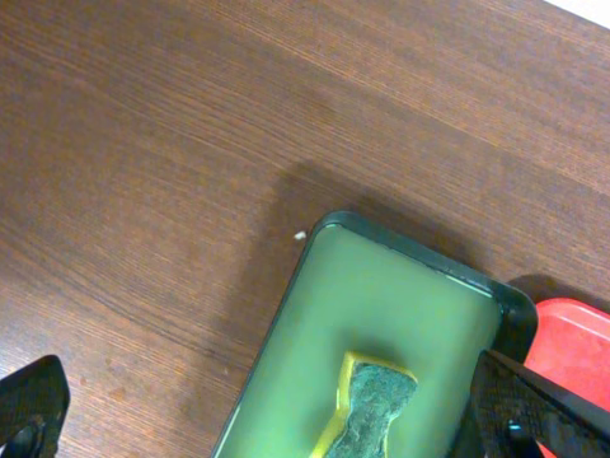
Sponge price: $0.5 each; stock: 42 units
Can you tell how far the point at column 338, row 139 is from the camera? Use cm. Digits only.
36.7
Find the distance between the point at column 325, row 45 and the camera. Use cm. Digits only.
37.4
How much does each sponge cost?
Each sponge costs $0.5.
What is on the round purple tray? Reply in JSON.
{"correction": "The tray is green and has straight sides, not round and purple", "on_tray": "a dark green item with yellow edges"}
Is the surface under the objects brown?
Yes, it's brown.
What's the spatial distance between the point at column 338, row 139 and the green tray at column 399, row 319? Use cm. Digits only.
16.4
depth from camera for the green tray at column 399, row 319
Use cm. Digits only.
35.4
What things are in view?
Wooden surface, green tray, green-and-yellow item, red object, black gripper fingers
